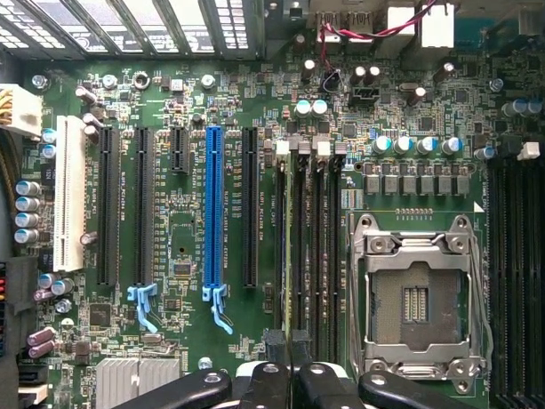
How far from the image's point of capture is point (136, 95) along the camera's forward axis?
0.680ft

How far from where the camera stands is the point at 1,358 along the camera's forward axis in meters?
0.171

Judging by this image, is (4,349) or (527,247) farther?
(527,247)

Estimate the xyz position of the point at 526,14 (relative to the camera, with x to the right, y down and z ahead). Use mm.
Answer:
(135, -101, 187)

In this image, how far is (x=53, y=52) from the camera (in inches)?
7.86

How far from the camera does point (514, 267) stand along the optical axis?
0.201m

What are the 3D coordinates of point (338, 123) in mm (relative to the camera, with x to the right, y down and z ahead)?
(39, -48, 207)

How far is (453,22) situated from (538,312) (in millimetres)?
174

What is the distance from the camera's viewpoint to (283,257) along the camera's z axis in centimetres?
20.1

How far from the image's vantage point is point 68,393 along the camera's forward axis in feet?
0.650

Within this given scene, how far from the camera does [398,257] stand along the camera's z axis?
0.196 m

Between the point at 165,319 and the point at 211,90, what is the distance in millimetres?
137

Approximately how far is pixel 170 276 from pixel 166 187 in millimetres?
52

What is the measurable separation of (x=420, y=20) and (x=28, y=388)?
0.293m

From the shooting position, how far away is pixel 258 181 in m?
0.205

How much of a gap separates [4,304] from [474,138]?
0.911ft

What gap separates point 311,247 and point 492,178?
0.114 metres

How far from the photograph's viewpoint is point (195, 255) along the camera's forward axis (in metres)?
0.203

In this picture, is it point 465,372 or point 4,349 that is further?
point 465,372

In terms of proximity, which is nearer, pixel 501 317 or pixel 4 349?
pixel 4 349

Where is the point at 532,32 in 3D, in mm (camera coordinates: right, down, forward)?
(138, -91, 187)
